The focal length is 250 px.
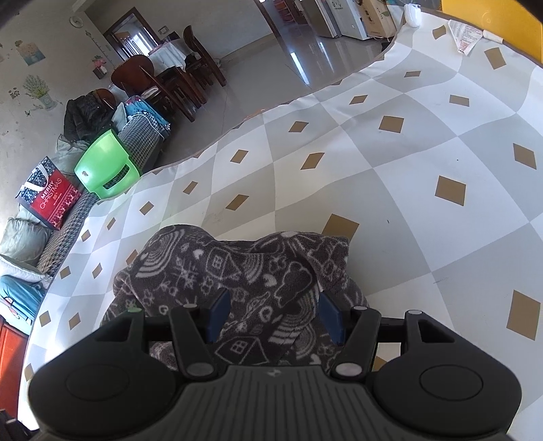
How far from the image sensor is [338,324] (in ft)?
0.308

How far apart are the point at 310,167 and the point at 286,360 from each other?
0.329 meters

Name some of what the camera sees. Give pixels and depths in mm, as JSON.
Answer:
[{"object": "dark grey fleece garment", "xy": [237, 267], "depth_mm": 234}, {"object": "lime green plastic chair", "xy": [107, 167], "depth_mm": 847}, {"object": "tablecloth", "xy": [390, 163], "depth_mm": 345}]

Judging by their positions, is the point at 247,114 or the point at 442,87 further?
the point at 247,114

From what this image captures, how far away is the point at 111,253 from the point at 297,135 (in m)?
0.627

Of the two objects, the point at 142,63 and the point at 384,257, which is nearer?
the point at 384,257

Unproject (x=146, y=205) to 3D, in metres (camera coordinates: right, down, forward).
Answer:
(-0.403, -0.097, 0.727)

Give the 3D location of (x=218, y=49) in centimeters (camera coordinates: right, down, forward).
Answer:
(-94.0, -316.3, 335.6)

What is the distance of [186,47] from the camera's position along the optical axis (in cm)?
196.6

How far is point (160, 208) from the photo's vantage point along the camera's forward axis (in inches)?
27.24

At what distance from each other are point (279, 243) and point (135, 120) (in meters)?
1.787

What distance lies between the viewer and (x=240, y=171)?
58.4cm

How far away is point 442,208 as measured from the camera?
265mm

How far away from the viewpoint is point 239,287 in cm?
23.4

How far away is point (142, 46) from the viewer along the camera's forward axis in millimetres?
3027

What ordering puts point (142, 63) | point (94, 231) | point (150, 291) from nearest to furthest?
point (150, 291) < point (94, 231) < point (142, 63)

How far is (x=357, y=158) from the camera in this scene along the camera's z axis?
1.254ft

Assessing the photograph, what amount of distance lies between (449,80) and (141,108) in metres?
1.921
